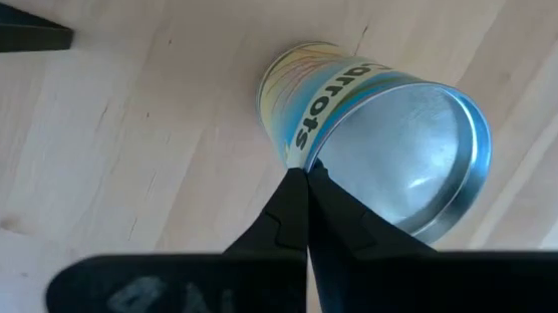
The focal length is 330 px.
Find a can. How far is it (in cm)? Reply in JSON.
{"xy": [393, 128], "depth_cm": 12.4}
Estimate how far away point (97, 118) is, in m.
0.195
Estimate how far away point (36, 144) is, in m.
0.195
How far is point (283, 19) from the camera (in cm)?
19.3
